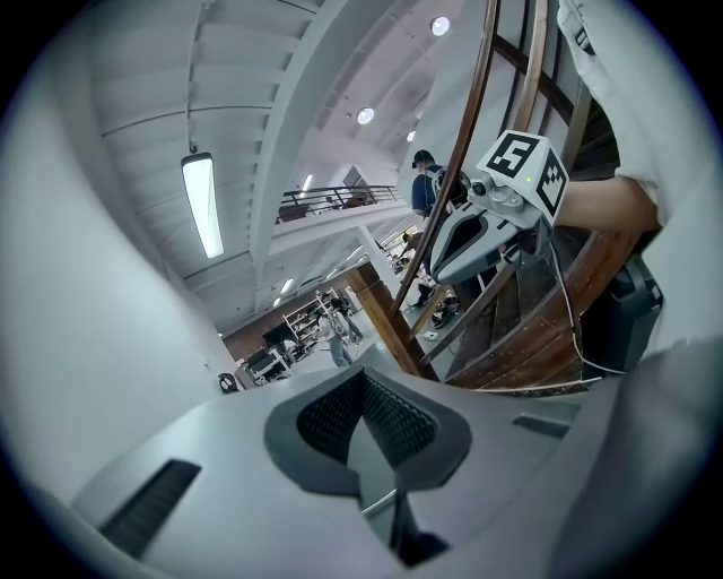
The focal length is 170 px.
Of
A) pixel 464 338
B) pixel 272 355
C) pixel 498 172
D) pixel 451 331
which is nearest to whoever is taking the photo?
pixel 498 172

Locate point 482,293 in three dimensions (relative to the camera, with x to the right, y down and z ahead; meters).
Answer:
(0.551, 0.030, 0.682)

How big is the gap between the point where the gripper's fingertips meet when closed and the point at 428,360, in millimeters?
1167

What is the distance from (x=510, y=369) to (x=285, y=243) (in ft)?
10.782

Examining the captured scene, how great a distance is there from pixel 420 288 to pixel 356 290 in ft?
9.159

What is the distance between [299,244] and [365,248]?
65.97 inches

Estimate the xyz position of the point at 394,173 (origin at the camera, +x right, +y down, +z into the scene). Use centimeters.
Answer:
(141.0, -478.6, 639.6)

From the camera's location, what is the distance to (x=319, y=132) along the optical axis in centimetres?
354.5

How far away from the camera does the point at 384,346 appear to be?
2.941 metres

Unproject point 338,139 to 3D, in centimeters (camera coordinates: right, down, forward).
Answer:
(-67.6, -433.1, 410.0)

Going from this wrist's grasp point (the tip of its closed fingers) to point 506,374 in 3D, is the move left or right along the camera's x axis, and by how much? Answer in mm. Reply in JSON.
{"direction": "right", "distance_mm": 897}

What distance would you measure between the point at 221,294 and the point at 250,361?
2.257 metres

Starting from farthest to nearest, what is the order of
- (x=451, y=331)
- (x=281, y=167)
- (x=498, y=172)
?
(x=281, y=167) → (x=451, y=331) → (x=498, y=172)

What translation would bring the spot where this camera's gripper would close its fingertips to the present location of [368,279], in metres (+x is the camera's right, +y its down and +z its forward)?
(0.040, -0.099, 0.999)

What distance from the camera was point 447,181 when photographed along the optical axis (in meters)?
0.575

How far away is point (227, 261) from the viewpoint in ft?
7.459

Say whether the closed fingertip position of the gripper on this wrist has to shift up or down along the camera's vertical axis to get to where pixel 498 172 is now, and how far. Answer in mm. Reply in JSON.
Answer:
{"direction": "up", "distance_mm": 181}

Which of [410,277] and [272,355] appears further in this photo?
[272,355]

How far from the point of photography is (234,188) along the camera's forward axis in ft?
4.266

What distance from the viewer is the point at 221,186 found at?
3.866 feet

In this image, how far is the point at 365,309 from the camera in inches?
46.61

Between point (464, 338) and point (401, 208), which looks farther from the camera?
point (401, 208)

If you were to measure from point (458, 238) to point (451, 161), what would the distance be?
1.914 feet

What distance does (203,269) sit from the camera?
202.3cm

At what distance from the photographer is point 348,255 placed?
18.987 feet

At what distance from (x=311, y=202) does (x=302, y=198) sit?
298 millimetres

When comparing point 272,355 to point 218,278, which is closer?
point 218,278
